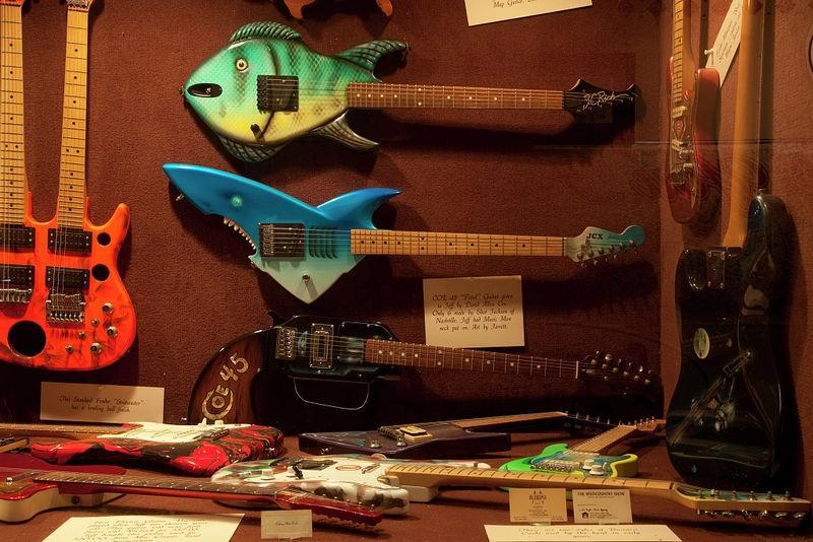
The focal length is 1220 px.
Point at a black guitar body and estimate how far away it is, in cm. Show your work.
Location: (732, 356)
Edges: (717, 486), (756, 196)
Size in the image = √((756 − 717)² + (486 − 196)²) = 293 px
Physical size ≈ 52.3 cm
Distance = focal length × physical size ÷ size in the image = 1220 × 52.3 ÷ 293 = 217.8 cm
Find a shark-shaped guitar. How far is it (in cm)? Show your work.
Location: (351, 232)
Edges: (168, 176), (639, 245)
Size in the image = √((639 − 168)² + (245 − 176)²) = 476 px
Physical size ≈ 102.0 cm
Distance = focal length × physical size ÷ size in the image = 1220 × 102.0 ÷ 476 = 261.4 cm
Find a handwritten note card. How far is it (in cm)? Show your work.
Location: (101, 403)
Edges: (40, 400), (163, 405)
Size in the image = √((163 − 40)² + (405 − 400)²) = 123 px
Physical size ≈ 27.2 cm
Distance = focal length × physical size ÷ size in the image = 1220 × 27.2 ÷ 123 = 269.8 cm
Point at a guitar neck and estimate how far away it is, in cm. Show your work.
Location: (208, 493)
Edges: (38, 475), (379, 515)
Size in the image = √((379 − 38)² + (515 − 475)²) = 343 px
Physical size ≈ 59.5 cm
Distance = focal length × physical size ÷ size in the image = 1220 × 59.5 ÷ 343 = 211.6 cm
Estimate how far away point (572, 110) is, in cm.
265.2
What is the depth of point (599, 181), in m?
2.654
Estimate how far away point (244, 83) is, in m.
2.618
